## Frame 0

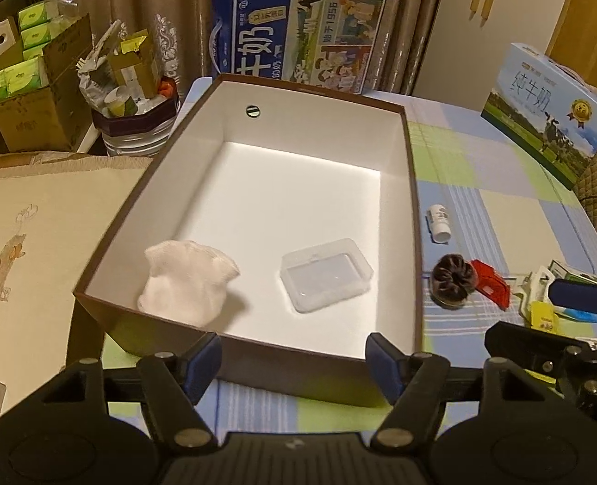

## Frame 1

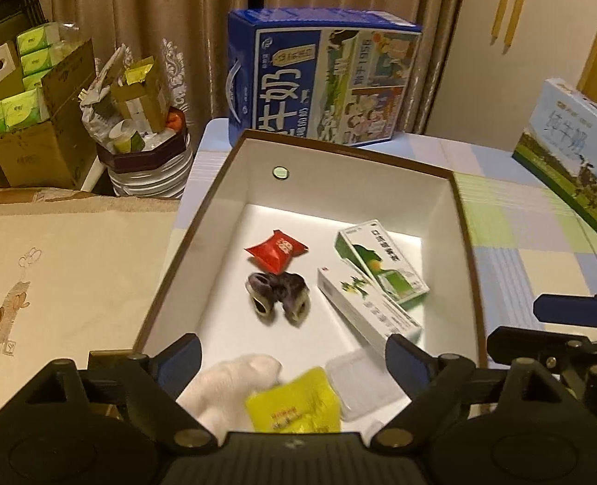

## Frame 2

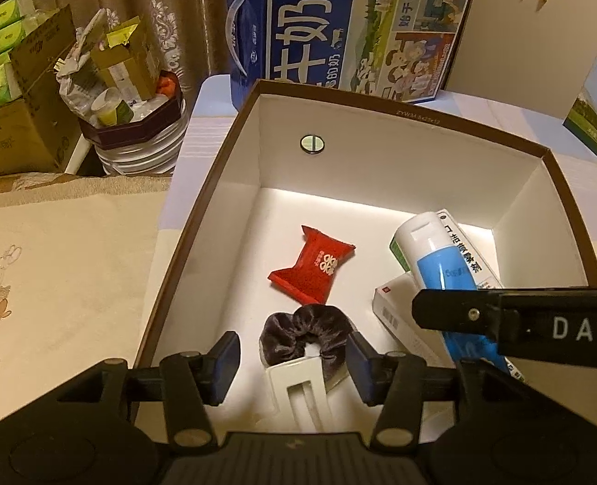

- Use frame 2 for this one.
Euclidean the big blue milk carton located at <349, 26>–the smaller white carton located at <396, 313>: 26.7 centimeters
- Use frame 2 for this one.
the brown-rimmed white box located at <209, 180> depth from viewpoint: 17.5 centimeters
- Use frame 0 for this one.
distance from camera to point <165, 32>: 127.2 centimeters
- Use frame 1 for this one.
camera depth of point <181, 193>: 102.8 centimeters
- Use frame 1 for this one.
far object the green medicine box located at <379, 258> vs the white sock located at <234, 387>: The green medicine box
